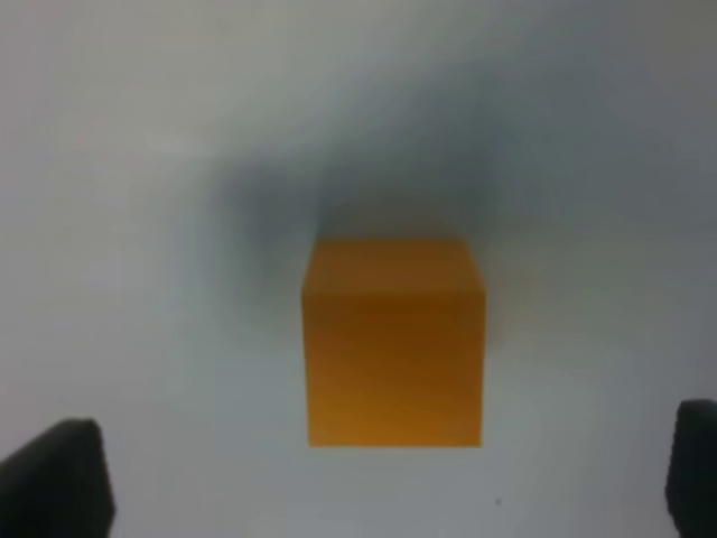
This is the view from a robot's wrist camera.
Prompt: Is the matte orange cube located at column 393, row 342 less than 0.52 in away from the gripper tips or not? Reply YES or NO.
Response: NO.

